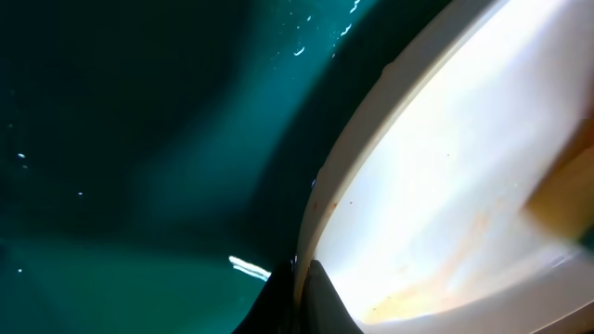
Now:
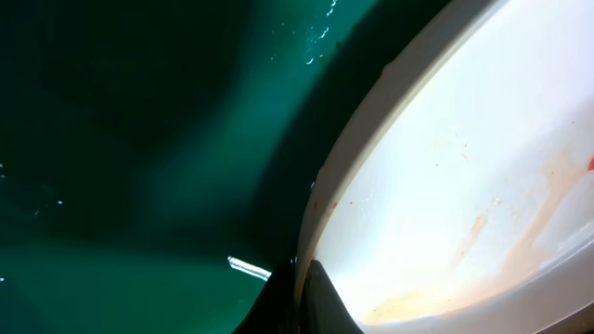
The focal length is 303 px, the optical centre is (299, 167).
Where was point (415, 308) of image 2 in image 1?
[418, 305]
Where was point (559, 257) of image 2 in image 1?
[560, 256]
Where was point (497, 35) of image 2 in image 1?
[507, 35]
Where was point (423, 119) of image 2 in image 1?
[433, 117]
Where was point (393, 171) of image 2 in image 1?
[403, 168]
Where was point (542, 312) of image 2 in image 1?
[543, 310]
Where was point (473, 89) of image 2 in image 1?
[483, 88]
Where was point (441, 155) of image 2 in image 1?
[449, 153]
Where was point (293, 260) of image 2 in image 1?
on the gripper
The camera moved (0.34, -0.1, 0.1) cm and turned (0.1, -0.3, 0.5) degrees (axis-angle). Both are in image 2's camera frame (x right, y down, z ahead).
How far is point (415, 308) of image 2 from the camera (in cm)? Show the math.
In image 1: (418, 305)
Lens distortion: small
Without the rotation = (418, 305) rotated by (-0.1, 0.3, -0.5) degrees = (421, 305)
Parallax in x = 421 - 415 = 6 px, too small to triangulate
Depth by eye ~ 13.5 cm
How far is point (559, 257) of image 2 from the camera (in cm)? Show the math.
In image 1: (560, 256)
Lens distortion: small
Without the rotation = (560, 256) rotated by (-0.1, 0.3, -0.5) degrees = (564, 255)
Parallax in x = 564 - 559 = 5 px, too small to triangulate
Depth by eye ~ 15.3 cm
